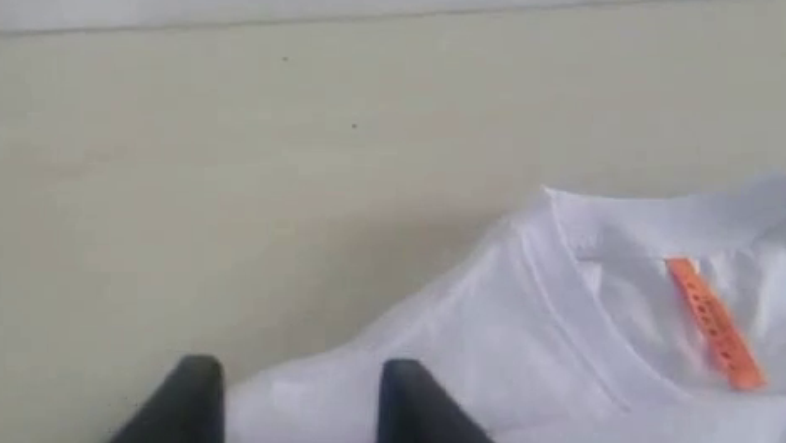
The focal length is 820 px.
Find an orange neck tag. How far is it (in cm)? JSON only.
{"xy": [733, 356], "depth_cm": 29.9}
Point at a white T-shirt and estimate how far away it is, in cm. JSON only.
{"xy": [562, 334], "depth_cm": 27.5}
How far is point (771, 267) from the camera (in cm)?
32.2
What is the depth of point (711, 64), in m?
0.37
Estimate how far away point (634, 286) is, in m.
0.30
